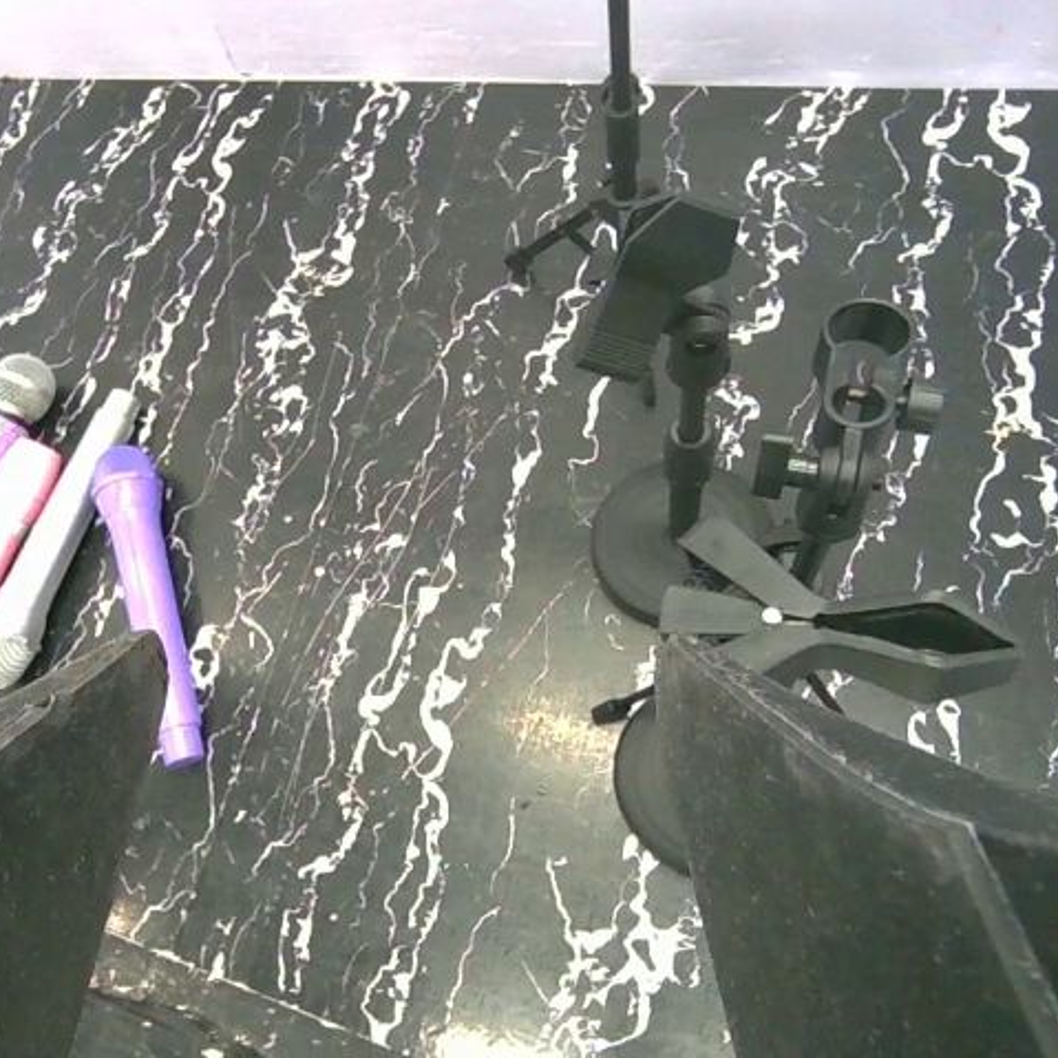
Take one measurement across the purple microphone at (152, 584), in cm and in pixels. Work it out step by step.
Physical span ≈ 23.2 cm
Edge pixels: (115, 446), (199, 760)
Apparent span = sqrt((199 - 115)^2 + (760 - 446)^2) = 325 px
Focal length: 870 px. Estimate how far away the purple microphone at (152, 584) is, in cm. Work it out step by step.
Depth = focal length * physical span / apparent span = 870 * 23.2 / 325 = 62.1 cm
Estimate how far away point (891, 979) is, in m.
0.076
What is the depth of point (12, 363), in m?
0.679
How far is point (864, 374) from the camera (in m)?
0.269
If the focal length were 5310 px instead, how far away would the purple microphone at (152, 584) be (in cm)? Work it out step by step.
Depth = focal length * physical span / apparent span = 5310 * 23.2 / 325 = 379.1 cm
